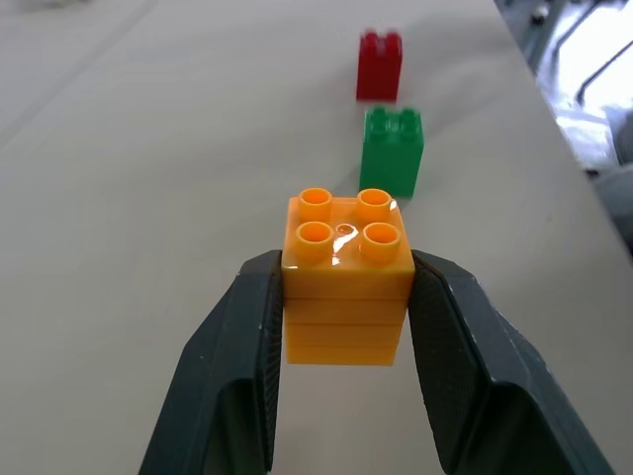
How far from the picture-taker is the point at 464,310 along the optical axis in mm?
69

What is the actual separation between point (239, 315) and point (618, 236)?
236 millimetres

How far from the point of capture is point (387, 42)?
0.973 ft

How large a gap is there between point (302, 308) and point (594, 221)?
0.695 ft

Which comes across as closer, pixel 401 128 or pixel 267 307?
pixel 267 307

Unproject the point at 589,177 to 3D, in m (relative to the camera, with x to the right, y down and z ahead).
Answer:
(0.184, -0.041, 0.257)

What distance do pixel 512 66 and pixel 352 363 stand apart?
35.3 centimetres

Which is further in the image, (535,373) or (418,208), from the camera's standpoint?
(418,208)

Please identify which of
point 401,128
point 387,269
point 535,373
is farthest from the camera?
point 401,128

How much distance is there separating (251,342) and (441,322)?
36 mm

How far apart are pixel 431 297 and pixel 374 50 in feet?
0.851

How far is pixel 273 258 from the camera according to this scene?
0.312 ft

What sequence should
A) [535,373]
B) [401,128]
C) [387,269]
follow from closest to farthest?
[535,373] → [387,269] → [401,128]

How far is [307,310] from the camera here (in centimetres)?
10.0

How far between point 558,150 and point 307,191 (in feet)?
0.789

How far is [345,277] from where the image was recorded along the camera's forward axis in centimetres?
9.3

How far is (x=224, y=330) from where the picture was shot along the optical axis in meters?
0.068

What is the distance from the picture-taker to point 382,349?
10.9 centimetres

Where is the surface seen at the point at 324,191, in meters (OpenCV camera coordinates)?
(0.002, -0.013, 0.108)

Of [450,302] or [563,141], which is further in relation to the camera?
[563,141]

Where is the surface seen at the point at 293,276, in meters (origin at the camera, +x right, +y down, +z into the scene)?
(-0.005, 0.009, 0.093)

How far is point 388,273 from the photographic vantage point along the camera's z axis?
0.301ft

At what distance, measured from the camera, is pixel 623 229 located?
0.218 m
